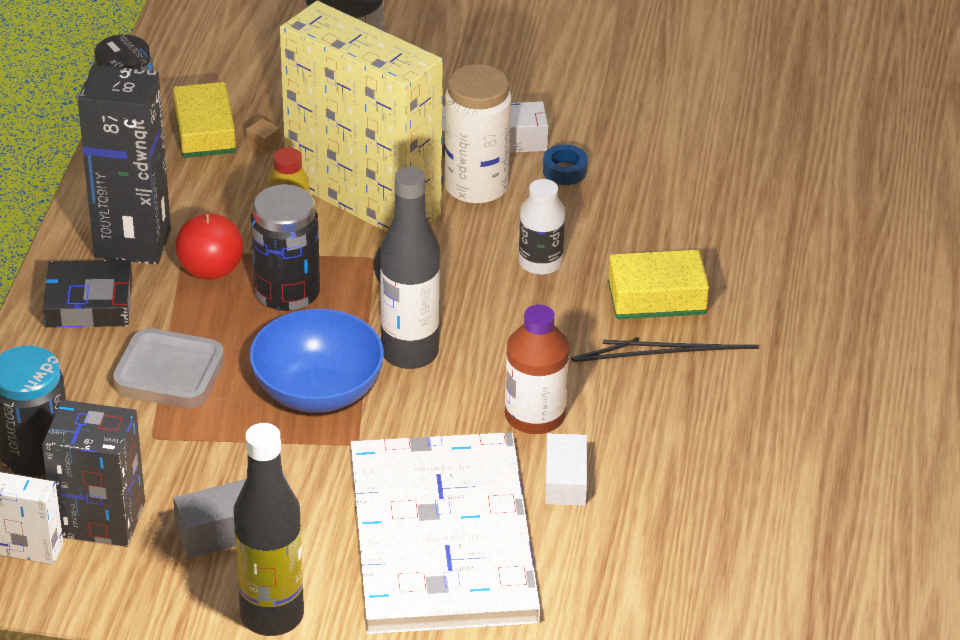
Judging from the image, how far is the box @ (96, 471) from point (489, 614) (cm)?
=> 39 centimetres
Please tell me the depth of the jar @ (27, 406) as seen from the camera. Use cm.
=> 251 centimetres
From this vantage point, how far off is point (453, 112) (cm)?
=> 283 centimetres
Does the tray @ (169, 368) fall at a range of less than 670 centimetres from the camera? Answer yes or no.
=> yes
